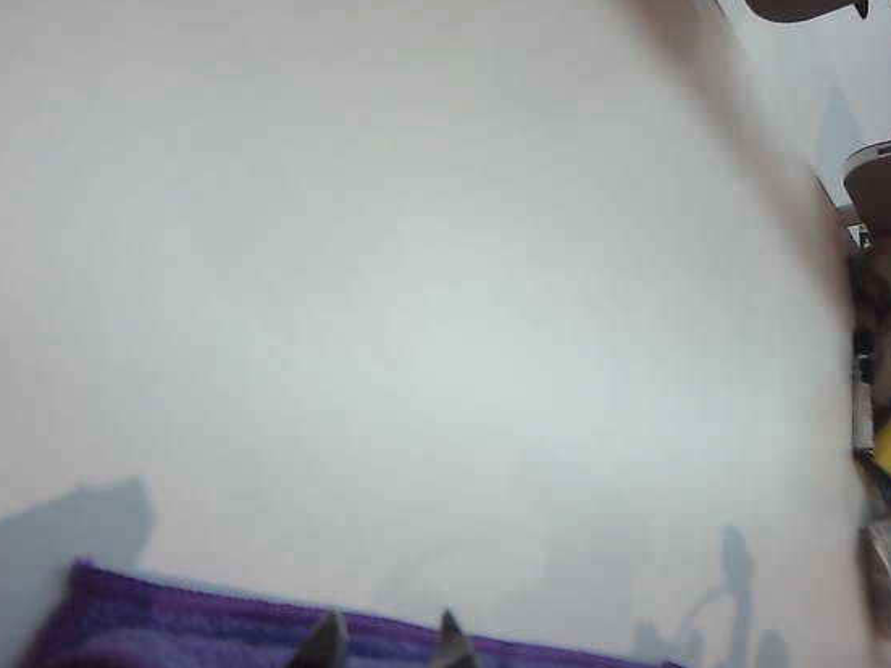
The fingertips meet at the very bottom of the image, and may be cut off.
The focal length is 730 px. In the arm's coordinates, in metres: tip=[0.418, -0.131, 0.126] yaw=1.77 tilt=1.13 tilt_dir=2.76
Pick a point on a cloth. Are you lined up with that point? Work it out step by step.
Cloth: at (134, 655)
Going straight down, the gripper lands at: (79, 623)
Gap right in the picture ≈ 0.009 m
Gap up in the picture ≈ -0.006 m
Picture right, in the arm's axes = (cos(yaw), sin(yaw)) = (cos(1.77), sin(1.77)) = (-0.198, 0.980)
Picture up, in the arm's axes = (-sin(yaw), cos(yaw)) = (-0.980, -0.198)
Move = gap right × picture right + gap up × picture up = 0.009 × (-0.198, 0.980) + (-0.006) × (-0.980, -0.198) = (0.004, 0.010) m
Target = tip + move = (0.418, -0.131) + (0.004, 0.010) = (0.422, -0.121) m
Distance to move = √(0.004² + 0.010²) = 0.011 m
Lined up (within 0.02 m)? 0.011 < 0.02, so yes
